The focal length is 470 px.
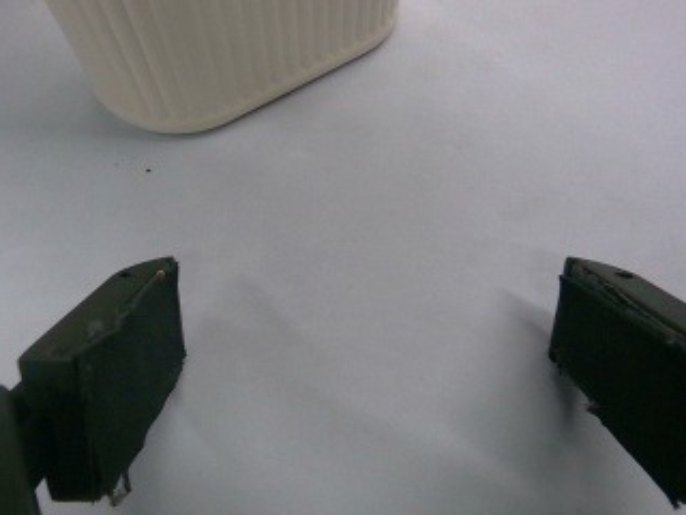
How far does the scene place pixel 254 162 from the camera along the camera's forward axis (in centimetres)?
12.5

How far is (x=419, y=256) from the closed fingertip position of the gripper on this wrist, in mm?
15

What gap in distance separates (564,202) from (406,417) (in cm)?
6.9

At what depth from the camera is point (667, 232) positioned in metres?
0.118

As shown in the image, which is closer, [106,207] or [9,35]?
[106,207]

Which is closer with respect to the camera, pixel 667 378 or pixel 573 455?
pixel 667 378

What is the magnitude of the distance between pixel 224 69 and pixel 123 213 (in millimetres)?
44

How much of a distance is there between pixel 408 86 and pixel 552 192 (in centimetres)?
5.1

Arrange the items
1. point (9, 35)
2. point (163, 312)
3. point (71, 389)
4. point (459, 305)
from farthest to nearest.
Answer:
1. point (9, 35)
2. point (459, 305)
3. point (163, 312)
4. point (71, 389)

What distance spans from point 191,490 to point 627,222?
0.118 meters

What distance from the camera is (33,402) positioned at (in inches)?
2.26

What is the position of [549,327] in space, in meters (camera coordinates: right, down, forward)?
(0.046, 0.016, 0.106)

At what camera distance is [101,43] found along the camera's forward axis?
102 millimetres

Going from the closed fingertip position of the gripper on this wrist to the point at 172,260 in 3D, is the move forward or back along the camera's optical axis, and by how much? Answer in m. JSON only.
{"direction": "back", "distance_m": 0.025}

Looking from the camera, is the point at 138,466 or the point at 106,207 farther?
the point at 106,207

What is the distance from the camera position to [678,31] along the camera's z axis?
15.3 cm

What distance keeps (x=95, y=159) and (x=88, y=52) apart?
0.094 feet

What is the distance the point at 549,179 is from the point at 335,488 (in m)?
0.093

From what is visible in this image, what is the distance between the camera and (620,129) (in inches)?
5.24

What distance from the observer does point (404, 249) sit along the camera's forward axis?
11.4 cm

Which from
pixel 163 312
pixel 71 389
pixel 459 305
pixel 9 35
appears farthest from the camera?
pixel 9 35

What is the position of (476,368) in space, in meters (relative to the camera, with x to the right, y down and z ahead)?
(0.029, 0.024, 0.101)

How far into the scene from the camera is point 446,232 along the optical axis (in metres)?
0.116

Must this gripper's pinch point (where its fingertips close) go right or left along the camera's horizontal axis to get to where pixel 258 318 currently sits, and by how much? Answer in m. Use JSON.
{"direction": "left", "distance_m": 0.024}

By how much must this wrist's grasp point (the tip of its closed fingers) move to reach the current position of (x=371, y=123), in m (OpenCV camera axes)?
(0.003, -0.044, 0.019)

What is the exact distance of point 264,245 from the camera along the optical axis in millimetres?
113

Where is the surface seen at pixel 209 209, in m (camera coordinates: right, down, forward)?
(-0.034, -0.012, 0.118)
